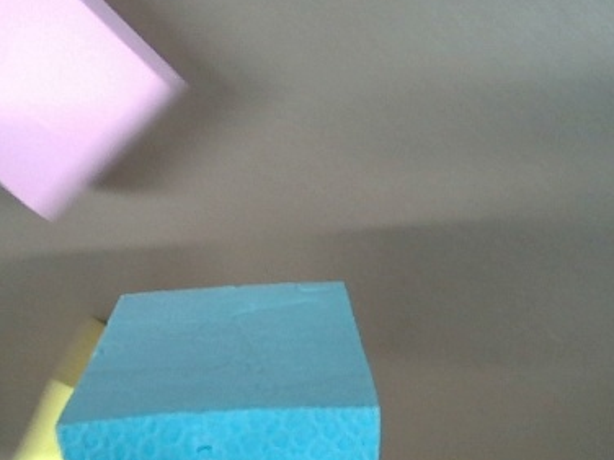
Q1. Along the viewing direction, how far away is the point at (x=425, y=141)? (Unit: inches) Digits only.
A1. 10.9

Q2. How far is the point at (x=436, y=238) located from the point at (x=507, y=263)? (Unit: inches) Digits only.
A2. 1.4

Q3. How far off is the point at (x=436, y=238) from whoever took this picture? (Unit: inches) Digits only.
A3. 11.3

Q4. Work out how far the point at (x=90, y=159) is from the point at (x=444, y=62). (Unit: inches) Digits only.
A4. 5.8

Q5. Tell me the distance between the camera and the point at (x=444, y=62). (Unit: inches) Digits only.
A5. 10.6

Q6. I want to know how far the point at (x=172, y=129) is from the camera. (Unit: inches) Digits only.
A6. 10.4

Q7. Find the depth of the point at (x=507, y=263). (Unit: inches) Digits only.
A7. 11.5

